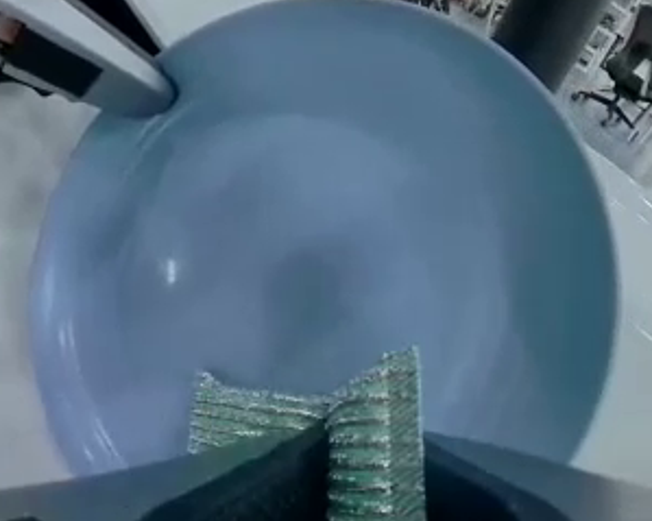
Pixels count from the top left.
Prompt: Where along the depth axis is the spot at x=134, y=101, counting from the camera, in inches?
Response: Roughly 5.4 in.

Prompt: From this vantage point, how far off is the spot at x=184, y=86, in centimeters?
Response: It's about 15.0 cm away.

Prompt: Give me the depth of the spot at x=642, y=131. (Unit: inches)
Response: Close to 82.4 in.

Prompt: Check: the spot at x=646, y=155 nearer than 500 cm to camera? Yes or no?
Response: Yes.

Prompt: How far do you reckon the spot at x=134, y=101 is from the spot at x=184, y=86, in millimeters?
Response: Somewhere around 26 mm.

